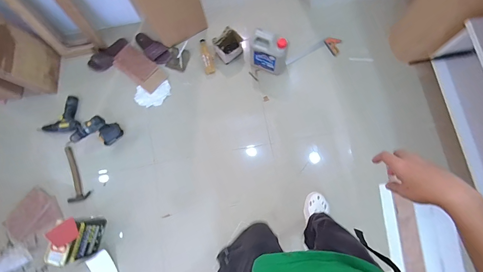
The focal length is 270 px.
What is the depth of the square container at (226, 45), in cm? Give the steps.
Edges: (217, 55), (240, 35)
Real size parallel to the image plane ≈ 16.3 cm
Size in the image = √((240 - 217)² + (55 - 35)²) = 30 px
Depth = focal length × real size / size in the image = 270 × 16.3 / 30 = 146.7 cm
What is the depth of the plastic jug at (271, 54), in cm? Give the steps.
Edges: (268, 31), (268, 72)
Real size parallel to the image plane ≈ 20.7 cm
Size in the image = 72 - 31 = 41 px
Depth = focal length × real size / size in the image = 270 × 20.7 / 41 = 136.3 cm
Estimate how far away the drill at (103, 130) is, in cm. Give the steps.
Edges: (75, 130), (123, 133)
Real size parallel to the image plane ≈ 23.5 cm
Size in the image = √((123 - 75)² + (133 - 130)²) = 48 px
Depth = focal length × real size / size in the image = 270 × 23.5 / 48 = 132.2 cm
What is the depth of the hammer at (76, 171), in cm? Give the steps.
Edges: (70, 145), (74, 202)
Real size parallel to the image plane ≈ 29.0 cm
Size in the image = √((74 - 70)² + (202 - 145)²) = 57 px
Depth = focal length × real size / size in the image = 270 × 29.0 / 57 = 137.4 cm
